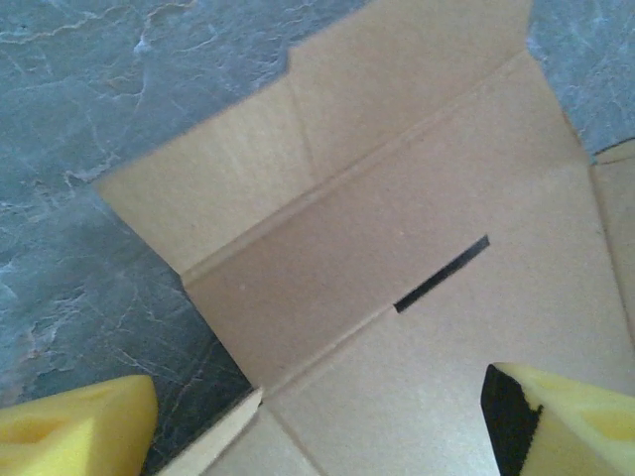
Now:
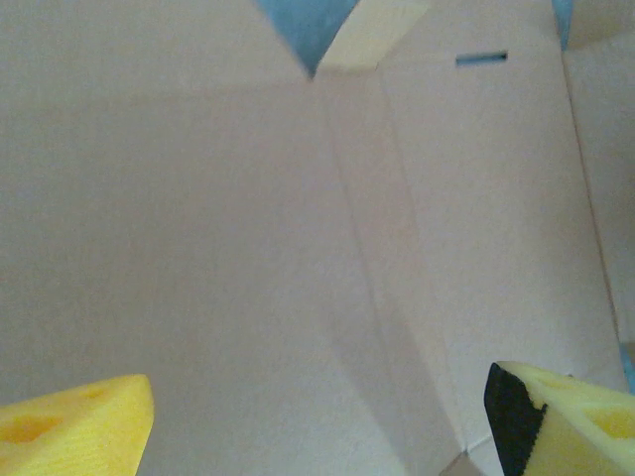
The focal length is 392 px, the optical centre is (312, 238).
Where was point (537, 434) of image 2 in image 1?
on the gripper
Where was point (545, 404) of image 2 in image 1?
on the gripper
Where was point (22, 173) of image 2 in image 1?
out of view
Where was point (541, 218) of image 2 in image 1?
hidden
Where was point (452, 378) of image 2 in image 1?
out of view
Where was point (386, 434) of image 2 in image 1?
out of view
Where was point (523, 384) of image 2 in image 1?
on the gripper
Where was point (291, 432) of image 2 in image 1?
out of view
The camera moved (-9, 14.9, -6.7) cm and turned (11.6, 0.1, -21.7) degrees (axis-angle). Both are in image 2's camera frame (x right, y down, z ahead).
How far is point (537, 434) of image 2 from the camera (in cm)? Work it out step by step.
Same point in image 1: it moves with the camera, so can't triangulate
Depth by eye ≈ 7.1 cm
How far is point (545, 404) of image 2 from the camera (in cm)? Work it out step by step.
Same point in image 1: it moves with the camera, so can't triangulate
Depth by eye ≈ 6.8 cm
